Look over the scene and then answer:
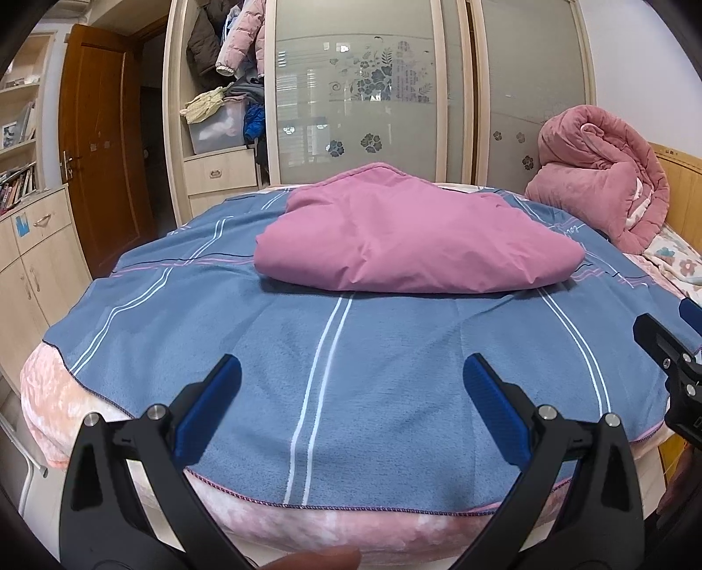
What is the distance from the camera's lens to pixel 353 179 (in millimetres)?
523

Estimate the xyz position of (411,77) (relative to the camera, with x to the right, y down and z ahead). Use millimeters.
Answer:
(260, -883, 920)

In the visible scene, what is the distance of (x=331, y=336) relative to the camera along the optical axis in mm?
266

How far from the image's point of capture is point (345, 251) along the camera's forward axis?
12.98 inches

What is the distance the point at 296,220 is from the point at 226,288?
129 millimetres

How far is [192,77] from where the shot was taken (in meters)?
0.99

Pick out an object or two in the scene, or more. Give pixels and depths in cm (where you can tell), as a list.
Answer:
- pink garment (413,239): 33.1 cm
- blue striped bed cover (351,351): 24.7 cm
- brown door (97,145)

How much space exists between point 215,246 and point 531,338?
0.53 metres

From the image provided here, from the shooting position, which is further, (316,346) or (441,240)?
(441,240)

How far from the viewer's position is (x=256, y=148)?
1.12 m

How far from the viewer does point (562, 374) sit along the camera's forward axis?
204mm

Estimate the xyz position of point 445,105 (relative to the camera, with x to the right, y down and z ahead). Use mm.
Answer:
(420, -773, 973)

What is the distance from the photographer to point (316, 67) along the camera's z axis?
2.954ft

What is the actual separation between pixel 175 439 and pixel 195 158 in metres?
1.47

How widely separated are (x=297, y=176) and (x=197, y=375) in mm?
1114

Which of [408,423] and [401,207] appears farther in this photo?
[401,207]

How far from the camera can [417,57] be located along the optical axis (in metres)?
0.87

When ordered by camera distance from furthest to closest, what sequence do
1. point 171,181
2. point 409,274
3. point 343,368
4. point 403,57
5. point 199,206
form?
point 199,206 → point 171,181 → point 403,57 → point 409,274 → point 343,368
